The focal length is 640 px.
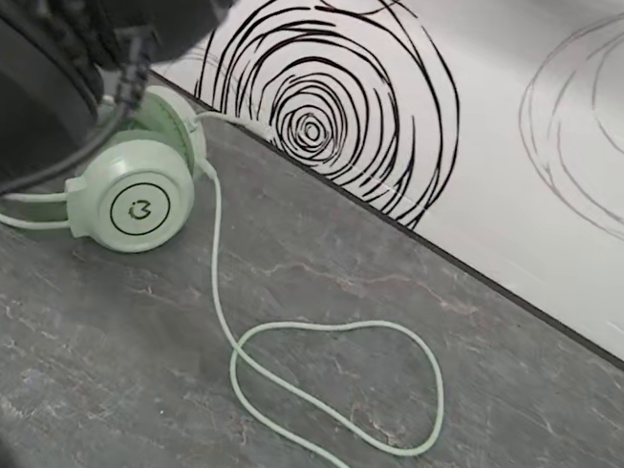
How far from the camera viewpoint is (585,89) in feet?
2.073

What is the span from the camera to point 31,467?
0.388 metres

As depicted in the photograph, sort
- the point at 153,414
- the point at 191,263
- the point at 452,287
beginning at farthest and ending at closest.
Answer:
1. the point at 452,287
2. the point at 191,263
3. the point at 153,414

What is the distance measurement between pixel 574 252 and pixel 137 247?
406 mm

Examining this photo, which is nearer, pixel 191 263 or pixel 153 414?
pixel 153 414

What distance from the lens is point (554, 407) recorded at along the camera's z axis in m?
0.599

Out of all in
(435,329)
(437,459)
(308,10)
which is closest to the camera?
(437,459)

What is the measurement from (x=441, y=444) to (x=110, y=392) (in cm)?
24.3

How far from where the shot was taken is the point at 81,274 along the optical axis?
0.512 metres

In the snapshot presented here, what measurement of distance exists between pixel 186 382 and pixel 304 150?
36.9cm

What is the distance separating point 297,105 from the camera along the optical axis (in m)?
0.764

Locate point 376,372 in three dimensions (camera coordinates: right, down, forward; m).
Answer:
(0.042, 0.099, 0.555)

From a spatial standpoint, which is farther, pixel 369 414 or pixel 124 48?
pixel 369 414

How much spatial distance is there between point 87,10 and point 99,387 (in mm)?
344

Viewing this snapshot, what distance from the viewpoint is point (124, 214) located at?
1.670ft

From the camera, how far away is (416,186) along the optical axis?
0.737 m

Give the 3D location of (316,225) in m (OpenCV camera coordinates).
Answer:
(-0.002, -0.009, 0.665)

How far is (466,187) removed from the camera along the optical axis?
0.713 meters

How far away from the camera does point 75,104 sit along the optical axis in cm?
16.2

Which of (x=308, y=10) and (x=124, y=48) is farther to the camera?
(x=308, y=10)

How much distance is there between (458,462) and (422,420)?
0.108 ft

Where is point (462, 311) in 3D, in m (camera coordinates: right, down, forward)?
(0.122, 0.061, 0.646)

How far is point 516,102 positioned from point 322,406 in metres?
0.333
